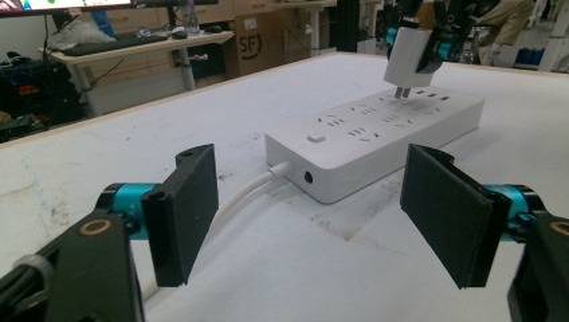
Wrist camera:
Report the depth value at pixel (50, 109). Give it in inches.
92.1

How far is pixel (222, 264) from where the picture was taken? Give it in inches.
6.5

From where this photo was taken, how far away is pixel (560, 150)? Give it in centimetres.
24.9

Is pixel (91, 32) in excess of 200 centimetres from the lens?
no

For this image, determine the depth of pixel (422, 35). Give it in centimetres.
24.8

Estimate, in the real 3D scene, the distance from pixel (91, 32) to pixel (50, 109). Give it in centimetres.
134.8

